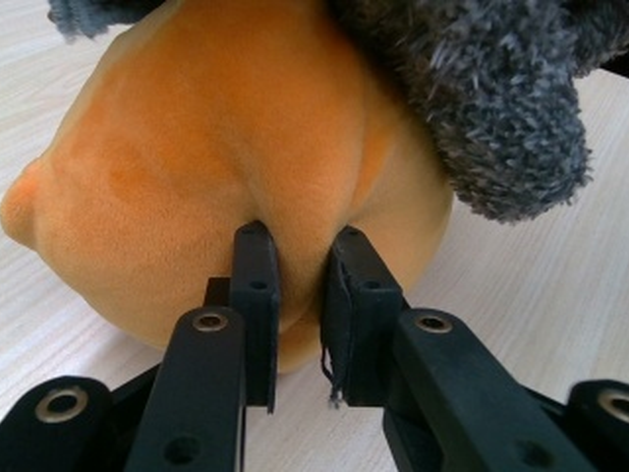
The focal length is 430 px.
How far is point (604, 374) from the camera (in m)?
0.174
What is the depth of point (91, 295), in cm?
11.5
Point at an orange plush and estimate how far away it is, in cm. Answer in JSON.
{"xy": [236, 122], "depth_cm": 10.6}
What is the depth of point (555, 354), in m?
0.178
